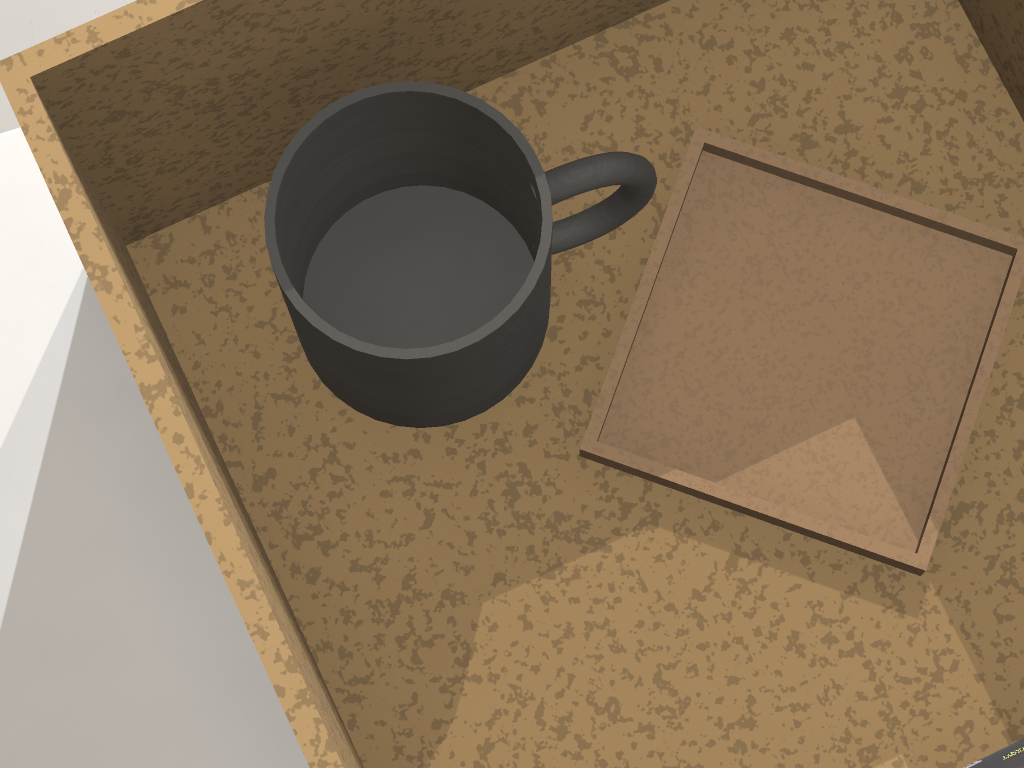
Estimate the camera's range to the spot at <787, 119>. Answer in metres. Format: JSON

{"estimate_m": 0.855}

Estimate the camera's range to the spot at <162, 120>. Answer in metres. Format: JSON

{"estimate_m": 0.757}

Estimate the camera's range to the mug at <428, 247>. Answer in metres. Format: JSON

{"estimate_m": 0.842}

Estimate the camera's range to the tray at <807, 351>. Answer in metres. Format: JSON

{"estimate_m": 0.835}

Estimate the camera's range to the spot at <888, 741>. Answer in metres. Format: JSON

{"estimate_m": 0.811}

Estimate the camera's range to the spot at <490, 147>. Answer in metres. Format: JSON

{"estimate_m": 0.781}

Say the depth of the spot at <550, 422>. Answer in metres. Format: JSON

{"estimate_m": 0.834}

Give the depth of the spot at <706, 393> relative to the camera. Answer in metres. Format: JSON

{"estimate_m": 0.832}

